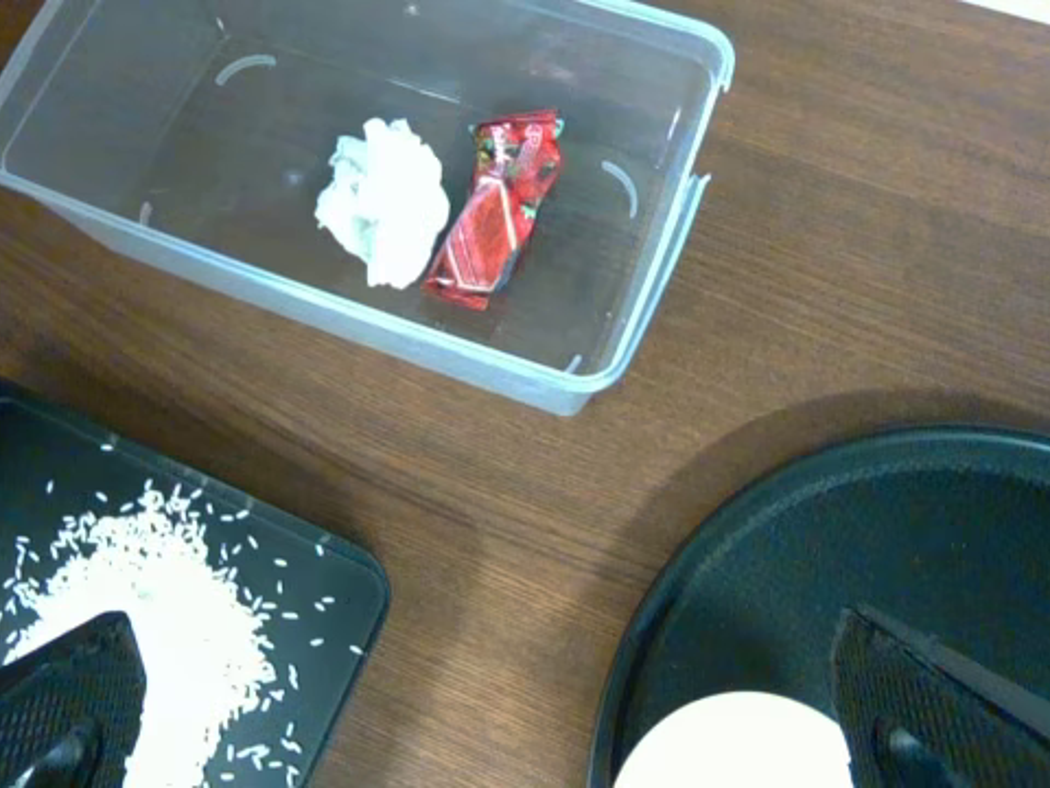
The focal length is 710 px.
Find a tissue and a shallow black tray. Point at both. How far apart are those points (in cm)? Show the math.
Tissue: pixel (381, 206), depth ≈ 37.3 cm
Shallow black tray: pixel (987, 532), depth ≈ 35.1 cm
Difference across the image ≈ 34.8 cm
Depth difference = 37.3 - 35.1 = 2.2 cm
Distance = √(difference across the image² + depth difference²) = √(34.8² + 2.2²) = 34.9 cm
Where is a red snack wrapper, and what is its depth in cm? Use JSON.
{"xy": [517, 138], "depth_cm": 39.4}
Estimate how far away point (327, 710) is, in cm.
34.0
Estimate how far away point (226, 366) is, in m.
0.393
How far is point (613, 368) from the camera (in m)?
0.278
